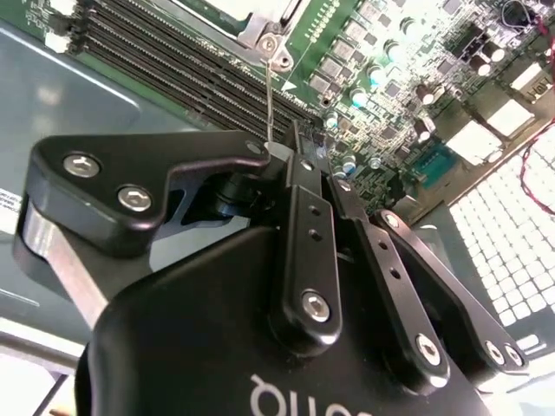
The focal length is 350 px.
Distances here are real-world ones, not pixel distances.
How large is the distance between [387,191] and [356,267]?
15.1cm

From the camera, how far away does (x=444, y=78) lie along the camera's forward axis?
0.187m

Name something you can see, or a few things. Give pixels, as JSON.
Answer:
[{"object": "thin upright metal lever", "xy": [270, 96]}]

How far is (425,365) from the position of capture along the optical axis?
69 millimetres

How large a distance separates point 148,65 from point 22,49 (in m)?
0.066

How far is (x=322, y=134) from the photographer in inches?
6.61

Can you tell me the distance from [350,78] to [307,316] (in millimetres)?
160

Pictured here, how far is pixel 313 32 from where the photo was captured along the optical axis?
17.8cm

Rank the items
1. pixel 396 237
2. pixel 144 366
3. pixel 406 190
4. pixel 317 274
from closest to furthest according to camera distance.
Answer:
1. pixel 144 366
2. pixel 317 274
3. pixel 396 237
4. pixel 406 190

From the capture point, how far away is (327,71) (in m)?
0.183

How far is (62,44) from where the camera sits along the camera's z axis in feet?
0.579

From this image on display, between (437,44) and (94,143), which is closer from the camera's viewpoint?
(94,143)

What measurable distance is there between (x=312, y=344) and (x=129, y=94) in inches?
7.61

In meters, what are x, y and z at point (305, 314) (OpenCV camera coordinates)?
(0.006, 0.021, 0.066)

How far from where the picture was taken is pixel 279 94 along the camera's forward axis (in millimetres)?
200

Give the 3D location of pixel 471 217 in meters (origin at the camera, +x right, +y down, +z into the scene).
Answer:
(0.102, 0.005, 0.178)

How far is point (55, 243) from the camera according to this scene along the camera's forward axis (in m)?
0.073

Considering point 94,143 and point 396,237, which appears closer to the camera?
point 94,143
